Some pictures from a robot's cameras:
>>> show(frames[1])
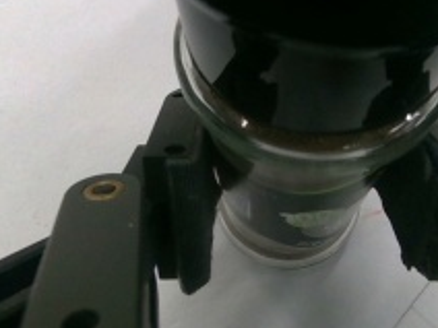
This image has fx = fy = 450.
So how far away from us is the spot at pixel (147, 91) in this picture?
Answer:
Around 157 mm.
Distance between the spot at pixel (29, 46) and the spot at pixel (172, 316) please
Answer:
Around 110 mm.
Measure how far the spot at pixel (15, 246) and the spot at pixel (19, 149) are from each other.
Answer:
Around 32 mm.
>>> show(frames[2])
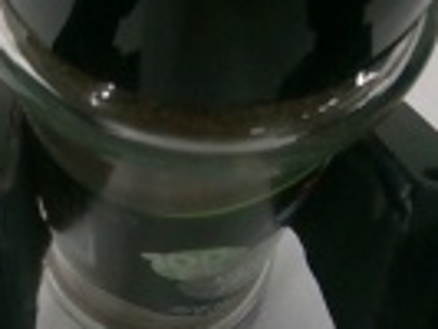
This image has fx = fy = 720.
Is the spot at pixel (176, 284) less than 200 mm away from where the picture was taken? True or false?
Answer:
True.
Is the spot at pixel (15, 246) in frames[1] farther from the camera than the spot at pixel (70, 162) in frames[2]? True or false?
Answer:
True.
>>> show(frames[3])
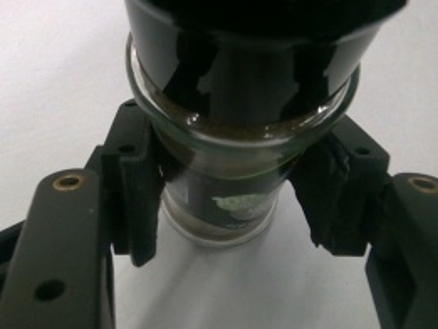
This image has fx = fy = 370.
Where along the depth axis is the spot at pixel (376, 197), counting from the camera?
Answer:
Around 62 mm.
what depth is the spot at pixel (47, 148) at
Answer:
Around 141 mm.
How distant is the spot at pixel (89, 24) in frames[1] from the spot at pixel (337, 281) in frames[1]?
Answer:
Around 126 mm.
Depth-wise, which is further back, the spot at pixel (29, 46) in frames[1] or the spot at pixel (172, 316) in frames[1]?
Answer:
The spot at pixel (29, 46) in frames[1].
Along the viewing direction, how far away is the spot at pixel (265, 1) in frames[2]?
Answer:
Around 38 mm.
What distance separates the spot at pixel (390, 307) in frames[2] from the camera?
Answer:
Around 63 mm.
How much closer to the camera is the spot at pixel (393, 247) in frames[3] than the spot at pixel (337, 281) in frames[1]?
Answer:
70 mm.
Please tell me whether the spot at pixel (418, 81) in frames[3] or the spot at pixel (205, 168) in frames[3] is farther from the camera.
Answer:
The spot at pixel (418, 81) in frames[3].
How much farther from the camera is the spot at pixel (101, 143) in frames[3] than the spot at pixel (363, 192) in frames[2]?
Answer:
74 mm.
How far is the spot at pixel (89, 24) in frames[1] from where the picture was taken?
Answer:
Around 171 mm.
